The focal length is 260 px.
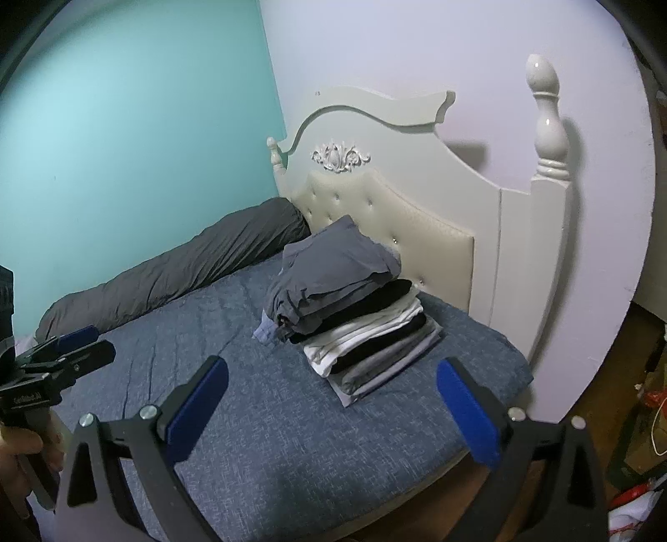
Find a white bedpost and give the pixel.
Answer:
[546, 121]

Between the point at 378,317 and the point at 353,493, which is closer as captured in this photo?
the point at 353,493

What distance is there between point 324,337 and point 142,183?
1.414m

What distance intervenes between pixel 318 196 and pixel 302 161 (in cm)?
20.9

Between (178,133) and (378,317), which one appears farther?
(178,133)

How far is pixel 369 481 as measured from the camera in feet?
1.071

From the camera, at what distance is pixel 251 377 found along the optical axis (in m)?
0.615

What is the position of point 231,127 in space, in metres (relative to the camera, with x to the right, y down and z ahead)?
(-0.579, -0.914, 1.213)

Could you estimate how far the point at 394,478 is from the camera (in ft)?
1.063

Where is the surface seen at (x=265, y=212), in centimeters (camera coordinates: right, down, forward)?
(-32.7, -36.1, 122.4)

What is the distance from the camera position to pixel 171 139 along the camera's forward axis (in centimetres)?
107.6

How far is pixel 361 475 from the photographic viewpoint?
0.337 metres

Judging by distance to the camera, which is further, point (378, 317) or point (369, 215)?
point (369, 215)

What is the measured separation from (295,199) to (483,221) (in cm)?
103.4

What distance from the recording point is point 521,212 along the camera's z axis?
1.159 ft

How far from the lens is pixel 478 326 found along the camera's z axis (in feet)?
1.743

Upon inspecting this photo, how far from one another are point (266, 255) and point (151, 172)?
87.1 cm

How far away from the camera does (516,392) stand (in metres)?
0.390
